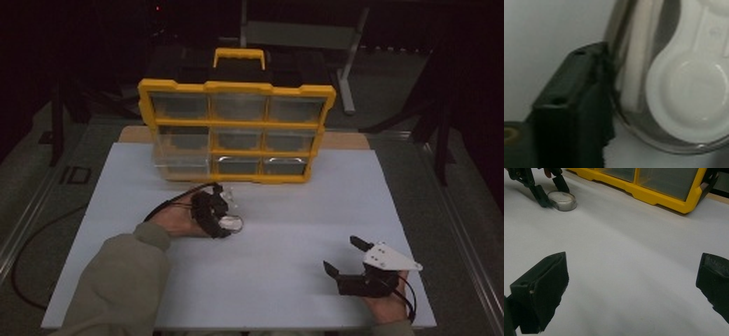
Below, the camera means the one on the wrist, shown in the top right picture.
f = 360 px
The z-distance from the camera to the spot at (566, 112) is 6.9 centimetres.
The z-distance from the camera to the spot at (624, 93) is 9.2 centimetres.
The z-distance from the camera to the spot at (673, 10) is 8.9 centimetres.
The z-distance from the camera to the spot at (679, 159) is 10.6 centimetres.
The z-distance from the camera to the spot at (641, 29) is 9.0 centimetres.
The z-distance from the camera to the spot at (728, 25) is 8.8 centimetres.
